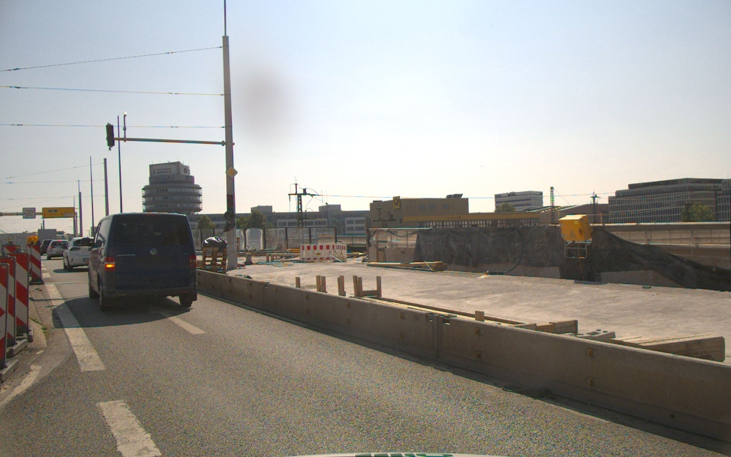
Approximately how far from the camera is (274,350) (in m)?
8.29

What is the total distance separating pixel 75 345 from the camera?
29.0 ft

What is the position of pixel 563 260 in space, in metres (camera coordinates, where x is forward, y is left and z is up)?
(18.00, -5.62, -0.99)

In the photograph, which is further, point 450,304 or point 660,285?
point 660,285

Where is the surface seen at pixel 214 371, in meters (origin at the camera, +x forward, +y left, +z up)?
(7.02, 1.79, -1.59)

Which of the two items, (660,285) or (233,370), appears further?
(660,285)

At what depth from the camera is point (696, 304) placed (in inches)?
450

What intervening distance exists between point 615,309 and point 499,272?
292 inches

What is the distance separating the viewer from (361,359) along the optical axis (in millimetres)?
7713

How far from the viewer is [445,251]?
74.7 feet

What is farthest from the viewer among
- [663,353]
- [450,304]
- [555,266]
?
[555,266]

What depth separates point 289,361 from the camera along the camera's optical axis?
7.52 m

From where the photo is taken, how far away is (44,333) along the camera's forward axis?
392 inches

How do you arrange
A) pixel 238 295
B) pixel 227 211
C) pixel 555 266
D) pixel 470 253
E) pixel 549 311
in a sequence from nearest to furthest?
pixel 549 311, pixel 238 295, pixel 555 266, pixel 470 253, pixel 227 211

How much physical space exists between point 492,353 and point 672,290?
28.4 ft

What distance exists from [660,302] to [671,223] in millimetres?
3982

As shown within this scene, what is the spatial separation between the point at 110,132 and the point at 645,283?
2044 centimetres

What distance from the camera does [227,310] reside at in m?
12.6

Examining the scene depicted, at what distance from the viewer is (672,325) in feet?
32.0

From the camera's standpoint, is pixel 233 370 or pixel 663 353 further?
pixel 233 370

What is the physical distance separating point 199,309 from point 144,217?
2.24 m

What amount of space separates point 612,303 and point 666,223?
13.9 feet

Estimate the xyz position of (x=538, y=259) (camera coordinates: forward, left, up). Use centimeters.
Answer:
(1881, -510, -101)
